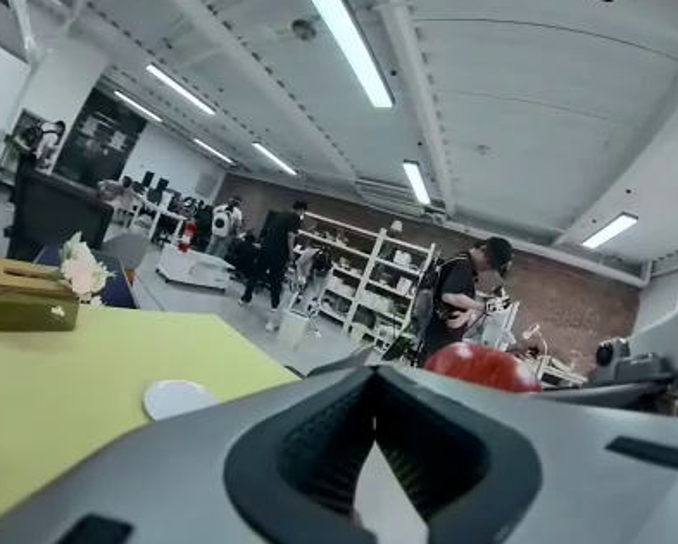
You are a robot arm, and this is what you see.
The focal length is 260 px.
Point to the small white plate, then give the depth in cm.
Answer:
column 176, row 398, 47 centimeters
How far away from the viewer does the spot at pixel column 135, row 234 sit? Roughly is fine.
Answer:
about 154 centimeters
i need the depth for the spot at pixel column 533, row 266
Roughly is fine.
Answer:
about 394 centimeters
